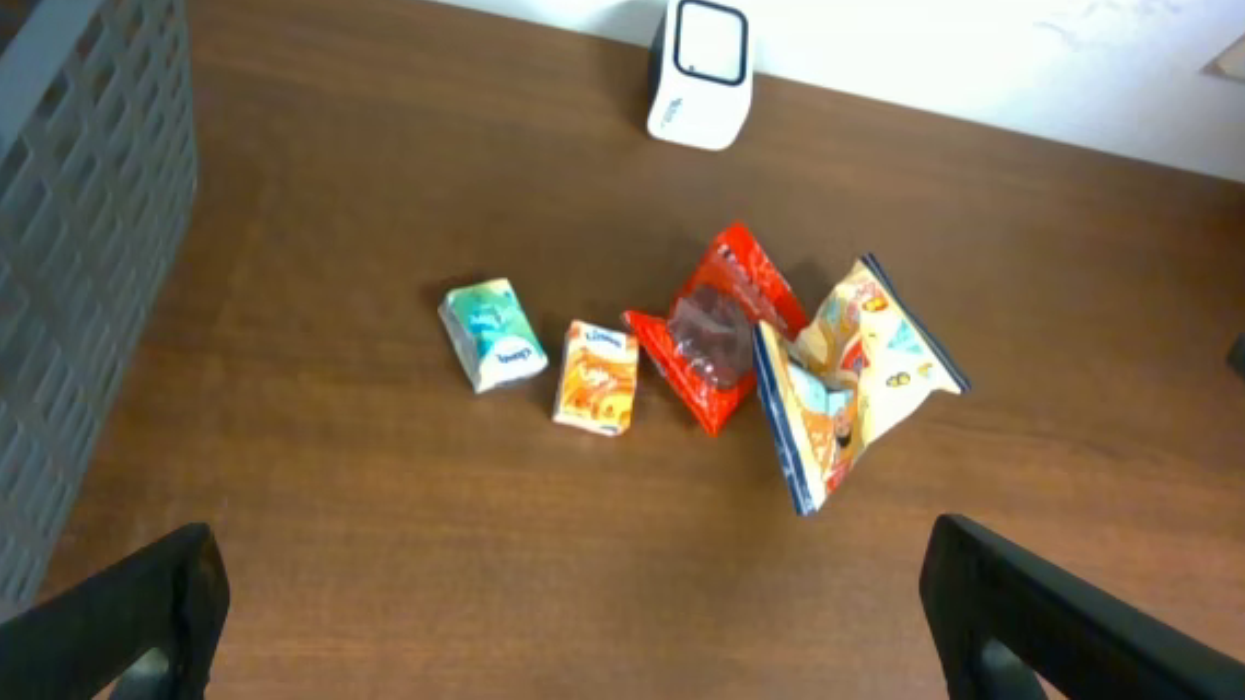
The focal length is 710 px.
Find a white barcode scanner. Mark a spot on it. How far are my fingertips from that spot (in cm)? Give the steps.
Where the fingertips would meet: at (573, 558), depth ~ 9.5 cm
White barcode scanner: at (701, 47), depth ~ 65.8 cm
Ahead = object depth - fingertip depth = 65.8 - 9.5 = 56.3 cm
Right of the fingertips ~ 11.3 cm
Down from the fingertips ~ -27.5 cm
Distance = sqrt(ahead**2 + right**2 + down**2) = sqrt(56.3**2 + 11.3**2 + (-27.5)**2) = 63.7 cm
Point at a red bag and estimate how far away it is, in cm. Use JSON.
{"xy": [736, 294], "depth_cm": 56.9}
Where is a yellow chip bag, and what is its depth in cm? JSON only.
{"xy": [847, 379], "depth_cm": 50.3}
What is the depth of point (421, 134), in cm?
61.2
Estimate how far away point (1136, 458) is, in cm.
64.1
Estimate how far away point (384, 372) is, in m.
0.49
